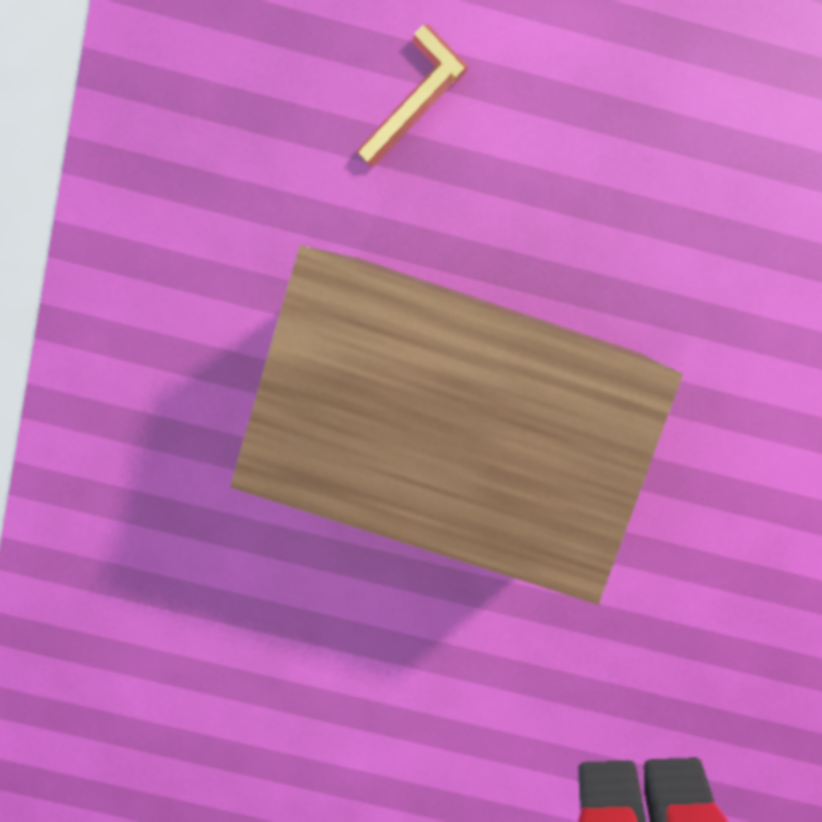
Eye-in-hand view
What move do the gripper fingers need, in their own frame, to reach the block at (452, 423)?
Left 31 mm, then up 41 mm, then forward 49 mm.
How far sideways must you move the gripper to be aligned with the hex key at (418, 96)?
Left 44 mm.
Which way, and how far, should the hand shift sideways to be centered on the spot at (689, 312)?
Right 25 mm.
